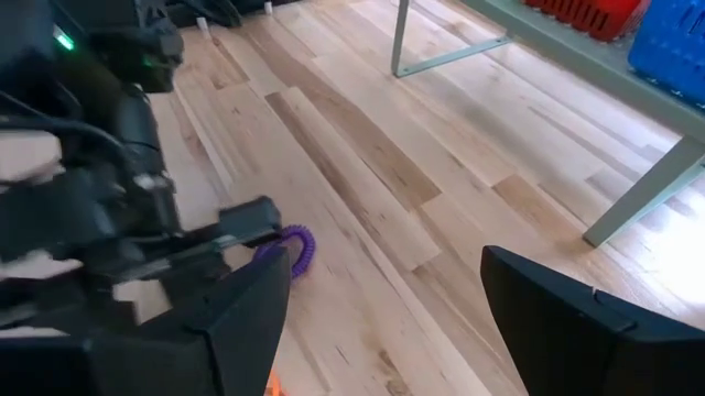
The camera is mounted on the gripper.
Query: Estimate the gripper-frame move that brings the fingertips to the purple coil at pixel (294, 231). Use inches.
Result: left by 2.6 in, down by 3.0 in and forward by 6.9 in
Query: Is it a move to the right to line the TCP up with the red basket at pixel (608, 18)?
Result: yes
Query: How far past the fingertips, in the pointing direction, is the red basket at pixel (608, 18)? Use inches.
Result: ~7.2 in
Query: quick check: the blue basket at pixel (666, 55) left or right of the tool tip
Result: right
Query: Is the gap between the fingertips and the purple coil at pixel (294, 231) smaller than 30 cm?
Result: yes
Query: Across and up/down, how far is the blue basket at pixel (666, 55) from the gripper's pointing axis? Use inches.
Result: right by 6.8 in and up by 2.4 in
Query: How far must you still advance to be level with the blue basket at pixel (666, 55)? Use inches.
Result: ~5.2 in
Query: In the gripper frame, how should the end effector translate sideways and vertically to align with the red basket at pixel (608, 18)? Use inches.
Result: right by 6.5 in and up by 3.4 in
